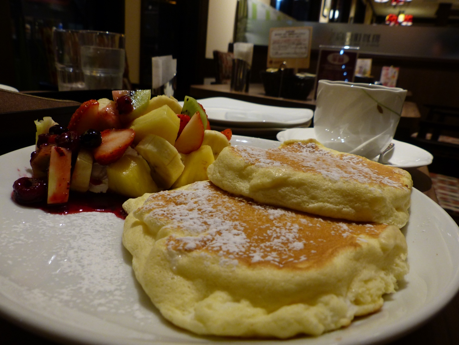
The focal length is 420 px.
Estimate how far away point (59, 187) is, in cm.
30.1
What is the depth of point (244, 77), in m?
0.736
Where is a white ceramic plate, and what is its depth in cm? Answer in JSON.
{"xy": [396, 158], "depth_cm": 38.7}
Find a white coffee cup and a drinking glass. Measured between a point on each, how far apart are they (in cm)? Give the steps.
White coffee cup: pixel (357, 116), depth ≈ 38.3 cm
Drinking glass: pixel (68, 60), depth ≈ 62.6 cm
Gap across the image ≈ 37.4 cm
Depth gap = 62.6 - 38.3 = 24.3 cm
Distance = √(gap across the image² + depth gap²) = √(37.4² + 24.3²) = 44.6 cm
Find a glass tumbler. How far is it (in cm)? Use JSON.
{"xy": [102, 59], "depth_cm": 58.9}
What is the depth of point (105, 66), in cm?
59.5
